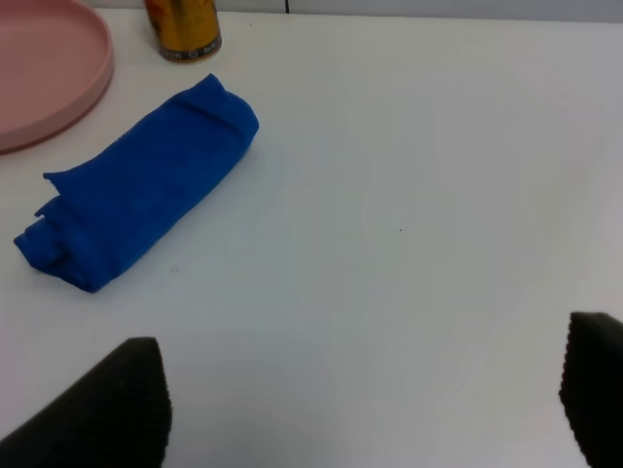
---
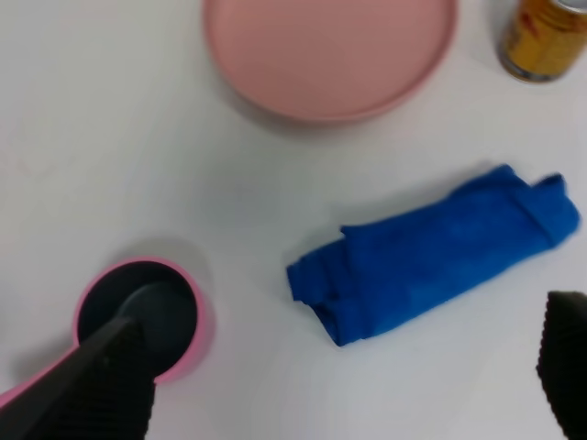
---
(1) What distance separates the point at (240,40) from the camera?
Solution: Approx. 495 mm
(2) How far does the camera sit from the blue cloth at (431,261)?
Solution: Approx. 365 mm
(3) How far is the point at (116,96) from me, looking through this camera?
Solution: Approx. 490 mm
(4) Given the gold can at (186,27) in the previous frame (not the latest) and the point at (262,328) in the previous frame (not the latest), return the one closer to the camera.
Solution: The point at (262,328) in the previous frame (not the latest)
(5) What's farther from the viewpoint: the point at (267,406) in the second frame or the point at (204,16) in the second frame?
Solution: The point at (204,16) in the second frame
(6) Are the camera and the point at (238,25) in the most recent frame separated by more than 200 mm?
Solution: Yes
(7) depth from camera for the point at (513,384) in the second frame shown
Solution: Approx. 386 mm
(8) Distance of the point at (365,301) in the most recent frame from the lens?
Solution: Approx. 365 mm
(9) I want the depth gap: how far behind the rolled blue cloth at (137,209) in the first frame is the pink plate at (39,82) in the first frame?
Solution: Approx. 148 mm
